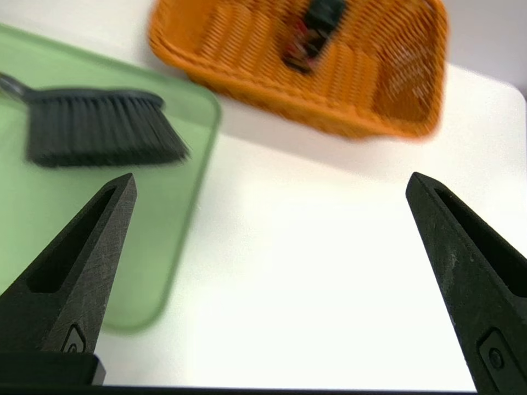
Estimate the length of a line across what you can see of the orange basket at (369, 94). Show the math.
Actual size ≈ 26.5 cm
Opposite edges: (182, 69), (443, 69)
Size in pixels = 443 - 182 = 261 px
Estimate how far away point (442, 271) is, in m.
0.096
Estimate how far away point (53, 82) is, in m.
0.380
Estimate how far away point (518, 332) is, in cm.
6.7
